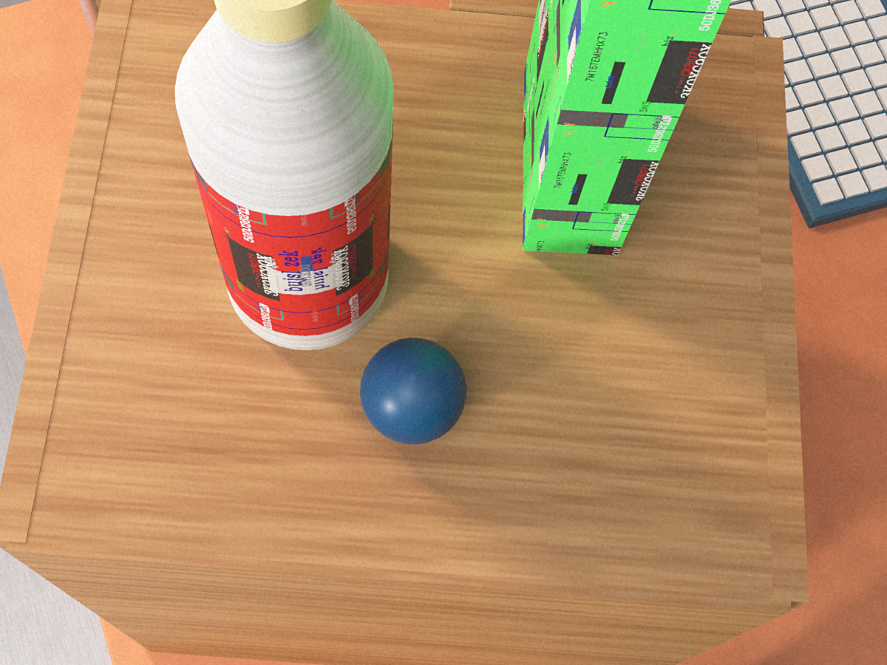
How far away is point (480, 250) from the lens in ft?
1.567

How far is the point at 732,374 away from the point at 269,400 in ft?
0.584

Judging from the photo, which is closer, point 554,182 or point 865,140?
point 554,182

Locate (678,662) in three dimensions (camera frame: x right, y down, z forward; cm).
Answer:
(11.5, 16.2, 58.7)

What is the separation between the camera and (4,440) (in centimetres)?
156.0

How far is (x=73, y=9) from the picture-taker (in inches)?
33.96

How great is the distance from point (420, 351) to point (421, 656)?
270 millimetres

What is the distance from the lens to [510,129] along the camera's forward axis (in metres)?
0.499

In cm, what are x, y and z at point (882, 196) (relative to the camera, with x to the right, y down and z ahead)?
(30.3, -9.4, 82.6)

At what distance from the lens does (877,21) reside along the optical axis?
0.877 meters

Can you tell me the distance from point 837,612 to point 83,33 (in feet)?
2.103

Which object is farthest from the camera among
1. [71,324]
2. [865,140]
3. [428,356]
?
[865,140]

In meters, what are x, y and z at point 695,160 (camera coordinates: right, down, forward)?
(0.105, -0.071, 0.498)

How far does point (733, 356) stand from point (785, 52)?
467 mm

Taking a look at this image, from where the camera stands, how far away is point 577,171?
1.370 feet

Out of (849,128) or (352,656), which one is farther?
(849,128)

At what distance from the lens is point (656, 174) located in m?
0.495

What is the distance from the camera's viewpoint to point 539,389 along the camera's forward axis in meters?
0.457

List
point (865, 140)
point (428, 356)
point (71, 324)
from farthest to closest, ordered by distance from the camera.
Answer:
1. point (865, 140)
2. point (71, 324)
3. point (428, 356)

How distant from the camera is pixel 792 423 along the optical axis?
45.7cm

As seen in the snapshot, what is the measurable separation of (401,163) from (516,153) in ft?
0.156

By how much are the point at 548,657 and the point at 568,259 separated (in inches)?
9.10
